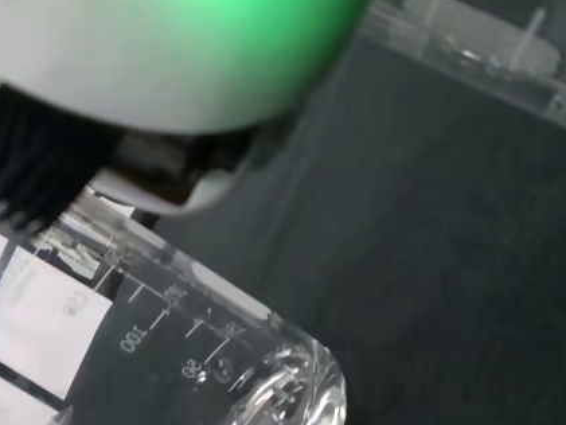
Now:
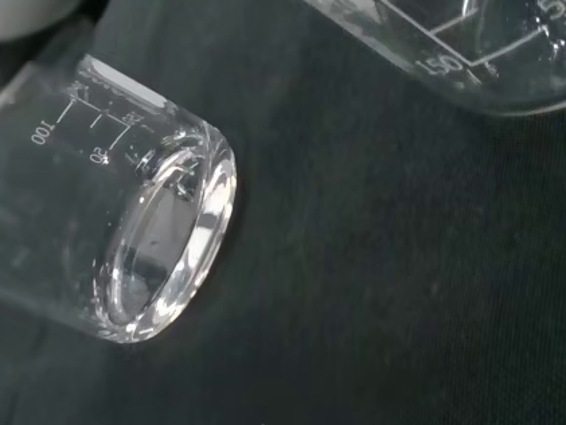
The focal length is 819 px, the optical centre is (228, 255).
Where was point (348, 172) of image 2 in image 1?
[493, 420]
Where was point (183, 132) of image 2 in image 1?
[287, 350]
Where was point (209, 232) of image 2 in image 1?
out of view
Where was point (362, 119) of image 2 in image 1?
[511, 353]
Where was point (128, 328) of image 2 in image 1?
out of view
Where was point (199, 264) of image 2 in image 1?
out of view
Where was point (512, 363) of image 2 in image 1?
out of view
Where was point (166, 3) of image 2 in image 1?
[287, 216]
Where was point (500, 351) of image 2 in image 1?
out of view
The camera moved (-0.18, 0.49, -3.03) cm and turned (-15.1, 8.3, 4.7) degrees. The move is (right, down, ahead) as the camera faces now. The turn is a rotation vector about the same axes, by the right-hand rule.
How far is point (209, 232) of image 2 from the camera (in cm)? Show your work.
Same point in image 1: out of view, so can't triangulate
Estimated depth ≈ 20.1 cm
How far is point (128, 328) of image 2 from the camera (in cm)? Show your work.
Same point in image 1: out of view, so can't triangulate
Estimated depth ≈ 21.0 cm
